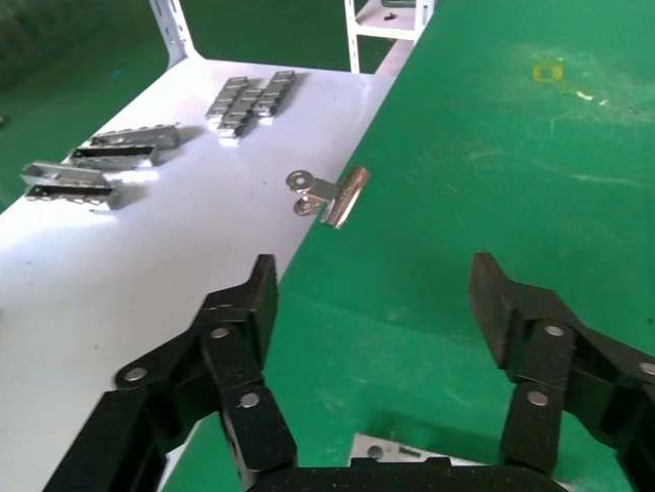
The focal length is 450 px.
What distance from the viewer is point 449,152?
433mm

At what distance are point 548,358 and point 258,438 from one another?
0.231 ft

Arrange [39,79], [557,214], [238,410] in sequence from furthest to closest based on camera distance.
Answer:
[39,79]
[557,214]
[238,410]

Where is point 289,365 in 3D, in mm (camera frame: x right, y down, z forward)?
(-26, 83, 310)

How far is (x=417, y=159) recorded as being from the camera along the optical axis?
0.431 meters

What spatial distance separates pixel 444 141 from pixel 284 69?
0.500 m

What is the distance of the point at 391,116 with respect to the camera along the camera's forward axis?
47.9 centimetres

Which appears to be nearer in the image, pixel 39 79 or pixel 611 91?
pixel 611 91

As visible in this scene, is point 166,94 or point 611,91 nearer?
point 611,91

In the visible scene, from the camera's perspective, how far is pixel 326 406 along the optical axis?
28.8 cm

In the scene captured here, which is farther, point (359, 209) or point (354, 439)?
point (359, 209)

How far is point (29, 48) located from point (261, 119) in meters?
3.031

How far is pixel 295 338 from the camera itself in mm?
323

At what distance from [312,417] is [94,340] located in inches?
12.00

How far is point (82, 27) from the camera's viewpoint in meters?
3.134

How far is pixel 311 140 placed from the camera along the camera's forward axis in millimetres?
687

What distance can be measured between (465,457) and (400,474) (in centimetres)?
21.5

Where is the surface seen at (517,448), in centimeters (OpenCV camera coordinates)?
(3.6, 3.8, 8.2)

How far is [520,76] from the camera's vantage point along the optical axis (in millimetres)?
502

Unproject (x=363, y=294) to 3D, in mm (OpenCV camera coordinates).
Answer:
(28, 37, 340)

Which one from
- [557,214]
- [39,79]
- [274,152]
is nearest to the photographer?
[557,214]

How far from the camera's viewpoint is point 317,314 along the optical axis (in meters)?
0.334

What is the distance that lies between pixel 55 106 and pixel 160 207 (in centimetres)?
244.2
